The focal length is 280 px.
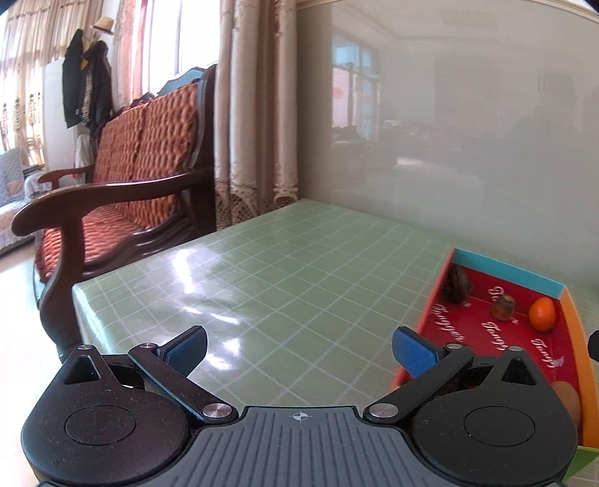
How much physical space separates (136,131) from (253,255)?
3.465ft

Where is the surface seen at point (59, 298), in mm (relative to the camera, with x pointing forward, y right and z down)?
(483, -569, 119)

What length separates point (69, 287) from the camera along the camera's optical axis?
0.50 meters

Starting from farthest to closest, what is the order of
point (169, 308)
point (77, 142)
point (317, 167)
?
point (77, 142) → point (317, 167) → point (169, 308)

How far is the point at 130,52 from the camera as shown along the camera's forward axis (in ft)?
4.25

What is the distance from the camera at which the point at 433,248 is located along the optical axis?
1.450 feet

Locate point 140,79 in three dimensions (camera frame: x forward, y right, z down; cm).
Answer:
(142.2, -104.1, -109.6)

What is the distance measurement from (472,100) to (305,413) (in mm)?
577

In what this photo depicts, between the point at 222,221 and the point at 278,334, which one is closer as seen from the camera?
the point at 278,334

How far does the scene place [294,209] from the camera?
605 mm

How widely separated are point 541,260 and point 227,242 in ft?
1.92

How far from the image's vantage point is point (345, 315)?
28.7 cm

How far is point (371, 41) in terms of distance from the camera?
49.5 centimetres

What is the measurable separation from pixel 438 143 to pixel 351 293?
373 mm

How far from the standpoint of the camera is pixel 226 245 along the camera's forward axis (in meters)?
0.43

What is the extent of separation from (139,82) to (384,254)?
6.213 feet

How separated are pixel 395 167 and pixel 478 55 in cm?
31.1

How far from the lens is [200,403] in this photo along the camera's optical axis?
6.1 cm

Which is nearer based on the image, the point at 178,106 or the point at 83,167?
the point at 178,106

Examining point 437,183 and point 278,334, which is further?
point 437,183

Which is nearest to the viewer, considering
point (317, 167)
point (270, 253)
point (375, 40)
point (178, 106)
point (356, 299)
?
point (356, 299)

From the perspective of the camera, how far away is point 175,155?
0.78 metres

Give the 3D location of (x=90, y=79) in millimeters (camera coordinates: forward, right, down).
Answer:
(1354, -1485, -1203)
